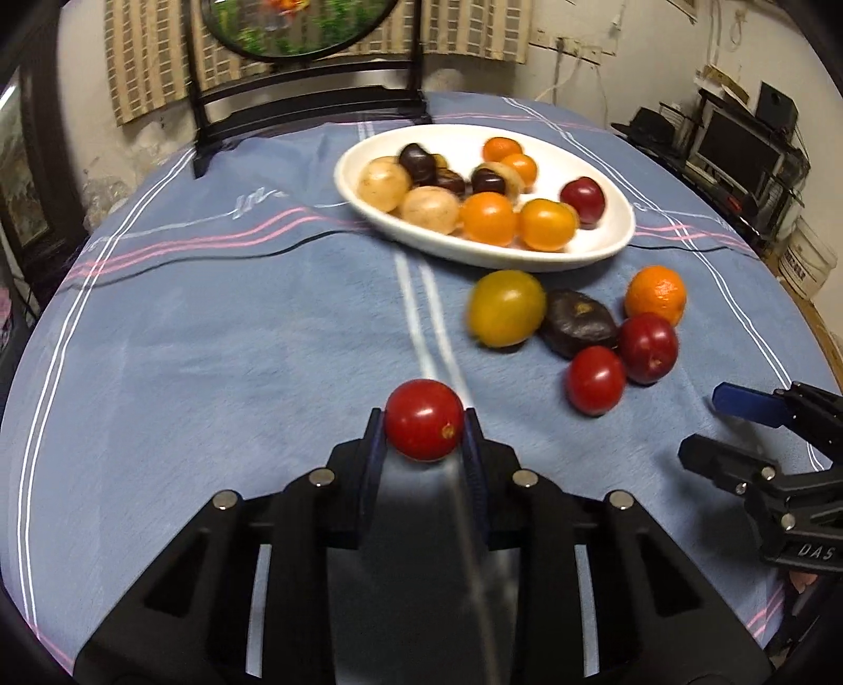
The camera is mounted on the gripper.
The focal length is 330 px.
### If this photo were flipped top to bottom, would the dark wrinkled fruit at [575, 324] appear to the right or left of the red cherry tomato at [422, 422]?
right

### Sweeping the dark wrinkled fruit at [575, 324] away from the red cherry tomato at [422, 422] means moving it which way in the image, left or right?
right

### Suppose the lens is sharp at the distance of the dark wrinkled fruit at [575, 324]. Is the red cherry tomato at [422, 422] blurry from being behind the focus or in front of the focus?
in front of the focus

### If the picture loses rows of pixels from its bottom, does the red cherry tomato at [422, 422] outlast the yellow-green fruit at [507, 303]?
no

